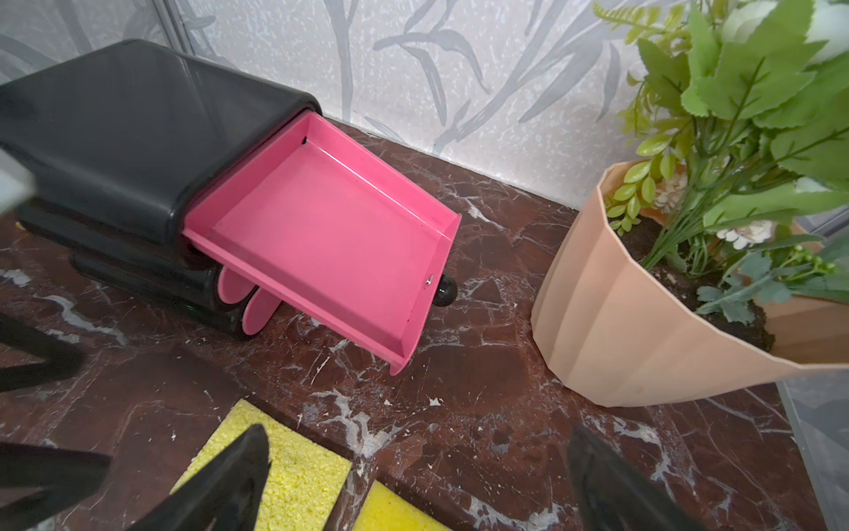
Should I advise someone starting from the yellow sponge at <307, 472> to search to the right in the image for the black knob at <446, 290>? yes
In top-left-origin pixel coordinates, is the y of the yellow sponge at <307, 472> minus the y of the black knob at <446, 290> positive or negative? positive
